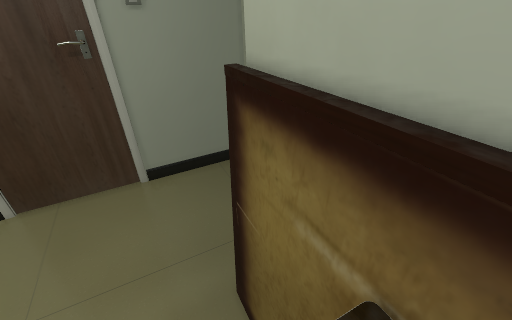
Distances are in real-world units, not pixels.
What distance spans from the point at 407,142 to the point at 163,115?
178.7 cm

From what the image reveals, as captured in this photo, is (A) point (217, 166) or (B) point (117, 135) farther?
(A) point (217, 166)

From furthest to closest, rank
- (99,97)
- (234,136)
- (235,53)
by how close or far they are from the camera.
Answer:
(235,53), (99,97), (234,136)

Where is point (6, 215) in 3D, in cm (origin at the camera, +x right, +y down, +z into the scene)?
(-165.3, 36.8, 162.1)

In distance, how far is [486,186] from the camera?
0.221m

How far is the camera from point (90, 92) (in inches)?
61.01

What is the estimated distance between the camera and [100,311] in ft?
3.576

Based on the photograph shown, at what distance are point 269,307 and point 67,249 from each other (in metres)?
1.272

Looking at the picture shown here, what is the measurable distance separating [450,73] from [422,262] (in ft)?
0.709

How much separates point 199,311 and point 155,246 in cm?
48.7

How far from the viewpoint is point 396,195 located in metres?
0.304

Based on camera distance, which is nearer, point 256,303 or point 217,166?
point 256,303

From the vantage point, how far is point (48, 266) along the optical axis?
1301mm

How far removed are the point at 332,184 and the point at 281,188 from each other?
175mm

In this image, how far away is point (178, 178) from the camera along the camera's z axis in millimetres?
1993

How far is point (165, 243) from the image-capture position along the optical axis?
1.413m

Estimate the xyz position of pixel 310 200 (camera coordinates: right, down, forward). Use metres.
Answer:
(0.105, 0.078, 0.471)

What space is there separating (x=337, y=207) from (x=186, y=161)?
1.795 meters

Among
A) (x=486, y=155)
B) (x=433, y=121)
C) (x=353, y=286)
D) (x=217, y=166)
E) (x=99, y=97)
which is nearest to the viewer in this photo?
(x=486, y=155)

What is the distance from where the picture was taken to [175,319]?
3.451 feet

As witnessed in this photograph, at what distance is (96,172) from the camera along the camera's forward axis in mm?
1776

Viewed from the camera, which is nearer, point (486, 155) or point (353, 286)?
point (486, 155)

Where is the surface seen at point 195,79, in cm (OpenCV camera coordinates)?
(-44.7, -59.4, 180.6)
